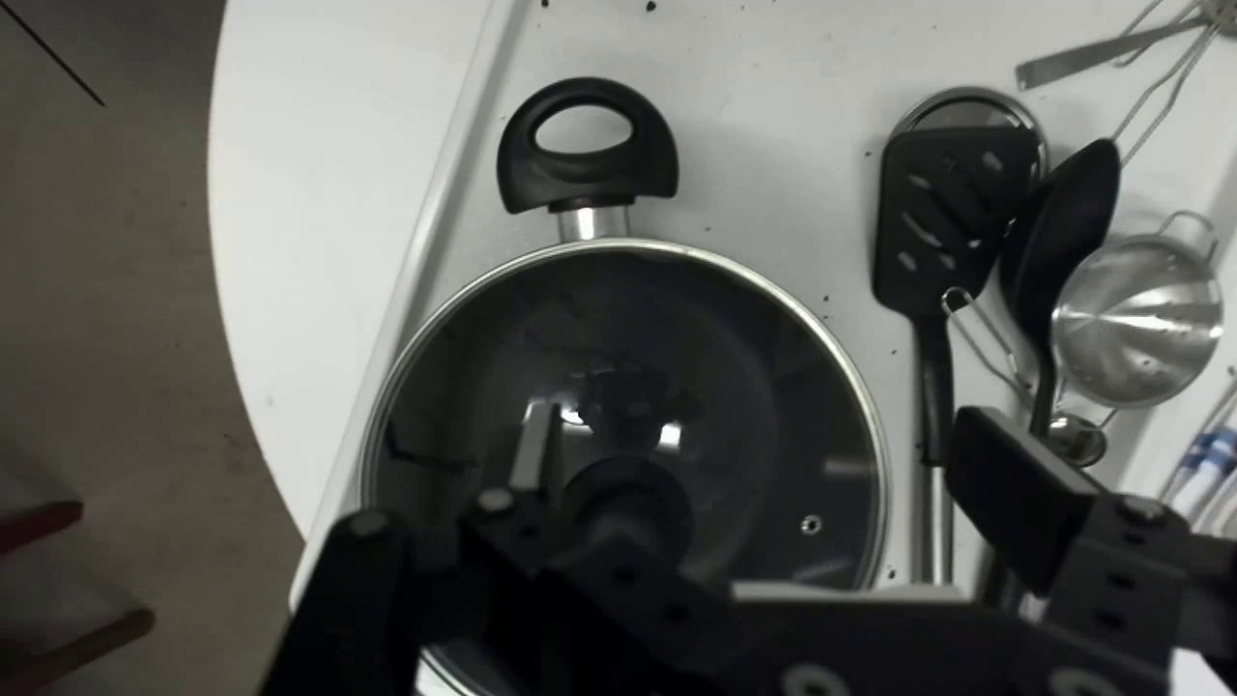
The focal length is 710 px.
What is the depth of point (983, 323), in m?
0.41
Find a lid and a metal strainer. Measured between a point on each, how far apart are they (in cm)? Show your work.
Lid: pixel (666, 339), depth ≈ 39.8 cm
Metal strainer: pixel (1139, 319), depth ≈ 36.7 cm
Gap in the image plane ≈ 24.3 cm
Depth gap = 39.8 - 36.7 = 3.1 cm
Distance = √(gap in the image plane² + depth gap²) = √(24.3² + 3.1²) = 24.5 cm
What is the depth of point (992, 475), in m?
0.14
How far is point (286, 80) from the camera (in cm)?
41.3
